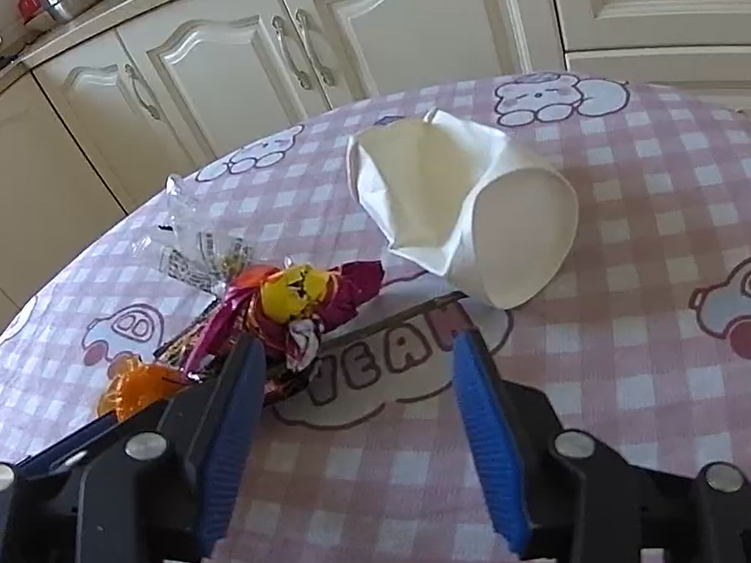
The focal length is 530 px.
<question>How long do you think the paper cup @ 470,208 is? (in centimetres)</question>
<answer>9.6 cm</answer>
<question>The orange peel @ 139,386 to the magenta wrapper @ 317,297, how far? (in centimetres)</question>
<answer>7.5 cm</answer>
